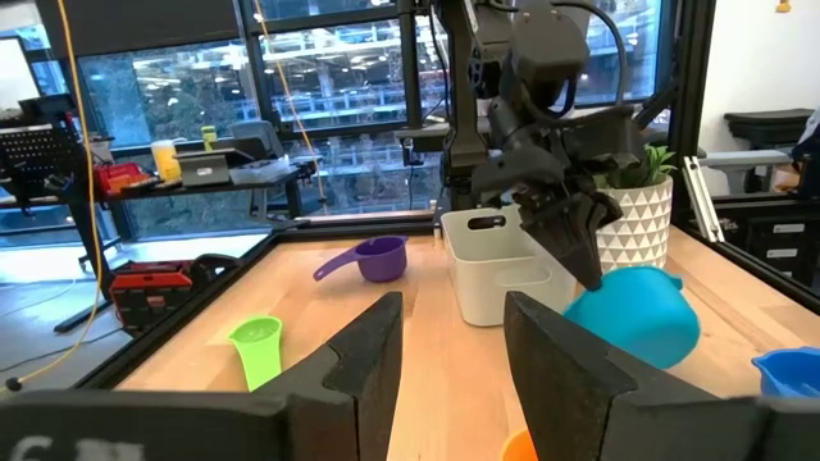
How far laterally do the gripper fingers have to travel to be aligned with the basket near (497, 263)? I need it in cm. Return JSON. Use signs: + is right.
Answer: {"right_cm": 7.5}
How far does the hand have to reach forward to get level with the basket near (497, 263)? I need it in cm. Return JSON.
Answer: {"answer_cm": 29.4}
